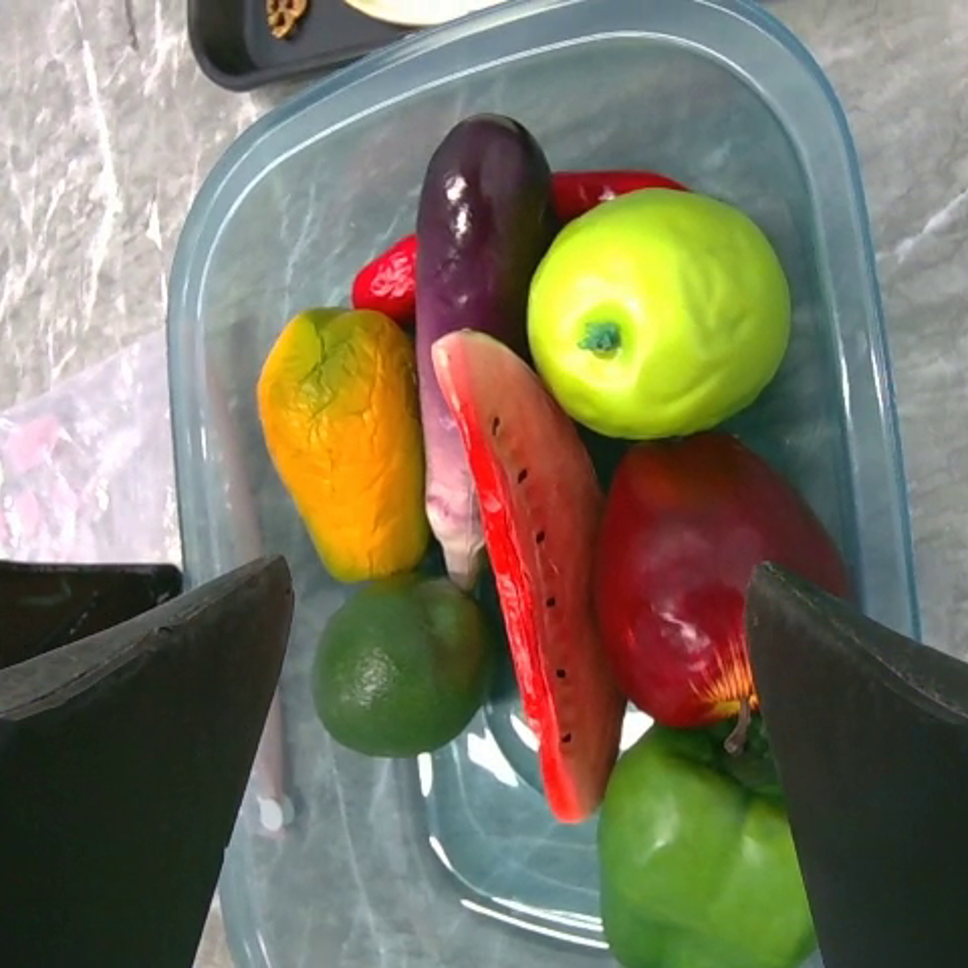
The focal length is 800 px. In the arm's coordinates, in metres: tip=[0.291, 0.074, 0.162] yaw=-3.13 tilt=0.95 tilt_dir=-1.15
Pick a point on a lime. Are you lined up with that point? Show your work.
Lime: pixel (400, 664)
Going straight down, the gripper lands at: (672, 537)
Error right in the picture ≈ -0.103 m
Error up in the picture ≈ -0.050 m
Picture right, in the arm's axes = (cos(yaw), sin(yaw)) = (cos(-3.13), sin(-3.13)) = (-1.000, -0.012)
Picture up, in the arm's axes = (-sin(yaw), cos(yaw)) = (0.012, -1.000)
Move = error right × picture right + error up × picture up = -0.103 × (-1.000, -0.012) + (-0.050) × (0.012, -1.000) = (0.102, 0.051) m
Target = tip + move = (0.291, 0.074) + (0.102, 0.051) = (0.393, 0.125) m
Length of the move = √(0.102² + 0.051²) = 0.114 m
Lined up (within 0.02 m)? 0.114 ≥ 0.02, so no
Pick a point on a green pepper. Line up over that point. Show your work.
Green pepper: pixel (700, 878)
Going straight down, the gripper lands at: (672, 537)
Error right in the picture ≈ 0.010 m
Error up in the picture ≈ -0.092 m
Picture right, in the arm's axes = (cos(yaw), sin(yaw)) = (cos(-3.13), sin(-3.13)) = (-1.000, -0.012)
Picture up, in the arm's axes = (-sin(yaw), cos(yaw)) = (0.012, -1.000)
Move = error right × picture right + error up × picture up = 0.010 × (-1.000, -0.012) + (-0.092) × (0.012, -1.000) = (-0.011, 0.092) m
Target = tip + move = (0.291, 0.074) + (-0.011, 0.092) = (0.280, 0.166) m
Length of the move = √((-0.011)² + 0.092²) = 0.093 m
Already lined up (within 0.02 m)? 0.093 ≥ 0.02, so no
